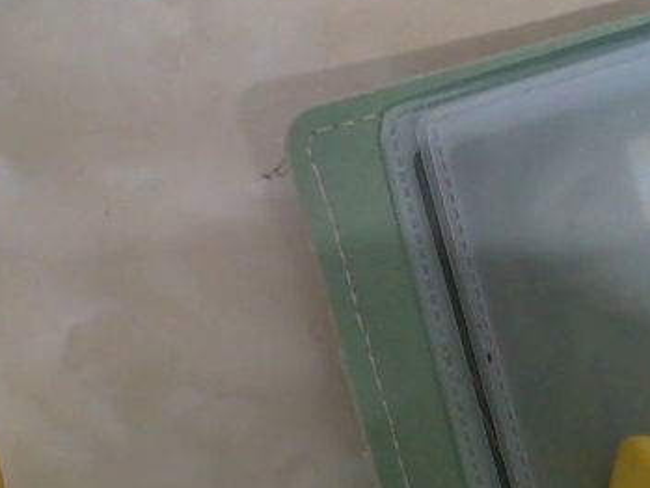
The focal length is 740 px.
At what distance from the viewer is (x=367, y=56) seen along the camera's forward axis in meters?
0.104

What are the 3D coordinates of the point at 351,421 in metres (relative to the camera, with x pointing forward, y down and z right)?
(0.108, 0.026, 0.004)

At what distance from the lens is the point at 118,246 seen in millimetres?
108

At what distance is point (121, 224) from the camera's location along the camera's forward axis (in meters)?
0.108

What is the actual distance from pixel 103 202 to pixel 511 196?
5.9cm

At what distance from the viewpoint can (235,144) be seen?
0.106 metres

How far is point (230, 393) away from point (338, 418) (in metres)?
0.016

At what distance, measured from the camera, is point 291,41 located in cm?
10.5

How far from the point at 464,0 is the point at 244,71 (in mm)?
33

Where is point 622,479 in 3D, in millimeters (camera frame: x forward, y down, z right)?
(95, 30, 38)

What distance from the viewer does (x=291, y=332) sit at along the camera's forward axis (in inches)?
4.24

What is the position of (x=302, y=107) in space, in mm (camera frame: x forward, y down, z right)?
(105, -20, -3)

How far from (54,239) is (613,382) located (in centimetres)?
8.2

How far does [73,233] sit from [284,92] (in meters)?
0.038

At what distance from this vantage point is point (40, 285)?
110mm

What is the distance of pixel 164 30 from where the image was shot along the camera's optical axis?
0.347 feet

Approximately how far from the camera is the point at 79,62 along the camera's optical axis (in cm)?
10.7
